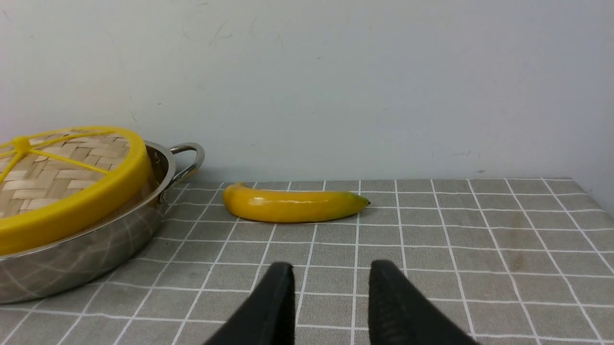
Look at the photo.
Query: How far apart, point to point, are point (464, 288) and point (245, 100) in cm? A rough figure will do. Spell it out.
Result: thirty-four centimetres
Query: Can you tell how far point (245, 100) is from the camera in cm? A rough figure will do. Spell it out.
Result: fifty-six centimetres
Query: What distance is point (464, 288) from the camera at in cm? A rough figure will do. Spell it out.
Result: thirty-nine centimetres
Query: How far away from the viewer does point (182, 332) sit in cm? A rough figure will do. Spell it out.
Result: thirty-seven centimetres
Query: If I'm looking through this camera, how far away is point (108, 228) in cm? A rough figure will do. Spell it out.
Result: forty centimetres
